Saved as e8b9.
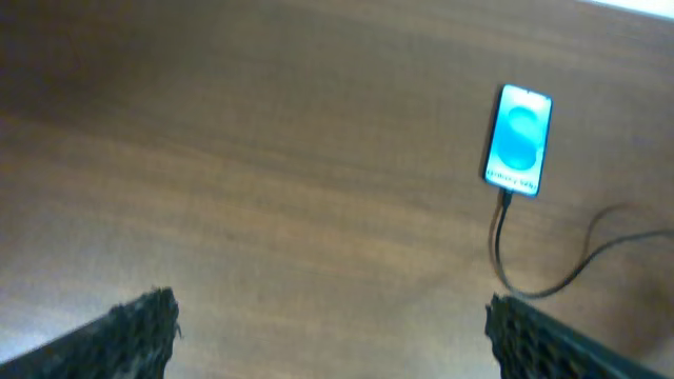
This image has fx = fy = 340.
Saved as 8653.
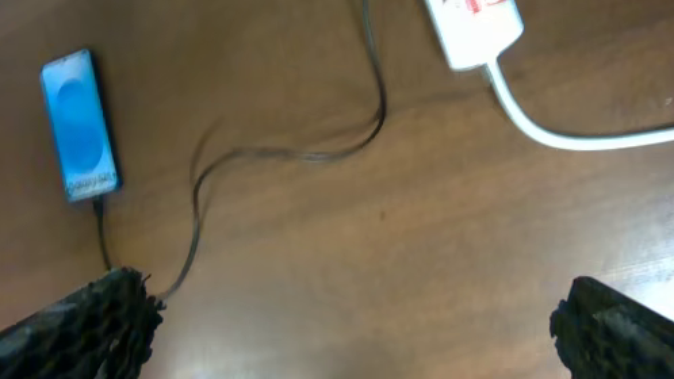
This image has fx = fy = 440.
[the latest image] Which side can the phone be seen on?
left

